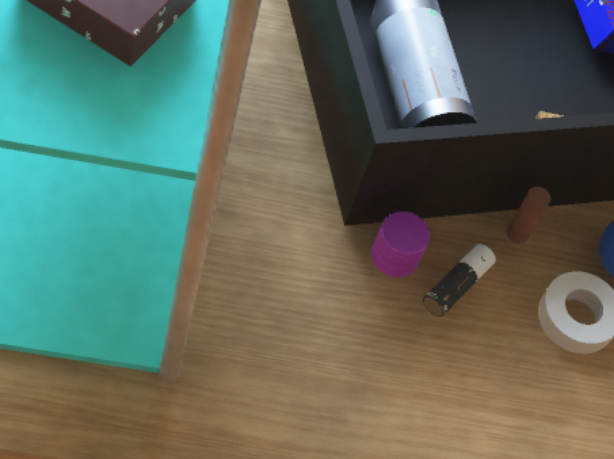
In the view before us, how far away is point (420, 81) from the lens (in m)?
1.12

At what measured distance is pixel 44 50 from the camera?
2.638ft

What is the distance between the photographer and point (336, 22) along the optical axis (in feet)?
3.52

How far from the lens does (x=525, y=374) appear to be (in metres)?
1.06

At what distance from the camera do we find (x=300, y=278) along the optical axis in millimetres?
1072

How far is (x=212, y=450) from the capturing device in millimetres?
987

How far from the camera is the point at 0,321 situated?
3.282 ft

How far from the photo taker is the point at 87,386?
995 millimetres

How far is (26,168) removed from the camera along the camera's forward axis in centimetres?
107.0
